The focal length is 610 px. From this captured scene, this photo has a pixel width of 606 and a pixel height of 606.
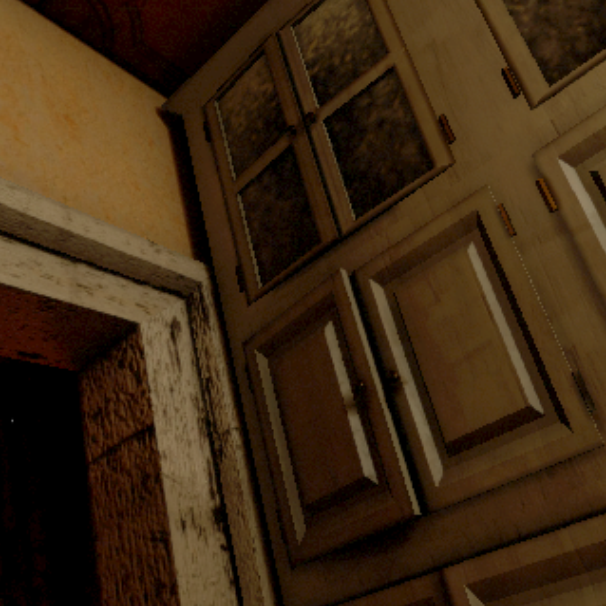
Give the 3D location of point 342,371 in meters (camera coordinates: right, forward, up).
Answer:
(0.08, 1.10, -0.13)

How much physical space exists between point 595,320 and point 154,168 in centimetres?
115

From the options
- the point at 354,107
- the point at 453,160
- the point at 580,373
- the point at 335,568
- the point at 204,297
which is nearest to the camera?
the point at 580,373

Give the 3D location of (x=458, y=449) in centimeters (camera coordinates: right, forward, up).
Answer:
(25, 94, -24)

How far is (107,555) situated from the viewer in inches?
45.3

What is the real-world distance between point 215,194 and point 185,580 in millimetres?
887

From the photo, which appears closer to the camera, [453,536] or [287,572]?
[453,536]

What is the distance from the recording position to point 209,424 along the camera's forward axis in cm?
127

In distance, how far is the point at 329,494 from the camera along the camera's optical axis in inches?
41.2

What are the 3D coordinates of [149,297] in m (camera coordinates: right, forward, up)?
(-0.32, 1.34, 0.00)

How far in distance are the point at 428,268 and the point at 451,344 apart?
0.16 meters

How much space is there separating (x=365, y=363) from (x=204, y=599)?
0.50 meters

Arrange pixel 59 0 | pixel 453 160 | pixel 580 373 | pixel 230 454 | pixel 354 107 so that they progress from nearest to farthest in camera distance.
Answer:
1. pixel 580 373
2. pixel 453 160
3. pixel 230 454
4. pixel 354 107
5. pixel 59 0

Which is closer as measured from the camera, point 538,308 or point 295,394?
point 538,308

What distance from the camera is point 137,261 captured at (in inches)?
51.9

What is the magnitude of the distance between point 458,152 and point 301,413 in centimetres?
55

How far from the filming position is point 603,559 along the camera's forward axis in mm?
750

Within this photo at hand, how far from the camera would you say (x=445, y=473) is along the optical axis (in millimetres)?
941

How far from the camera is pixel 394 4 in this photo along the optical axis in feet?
4.30

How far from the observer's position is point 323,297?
1.17 m

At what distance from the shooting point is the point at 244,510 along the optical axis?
1.16 meters

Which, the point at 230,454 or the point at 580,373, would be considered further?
the point at 230,454

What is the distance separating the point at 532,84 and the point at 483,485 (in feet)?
2.20
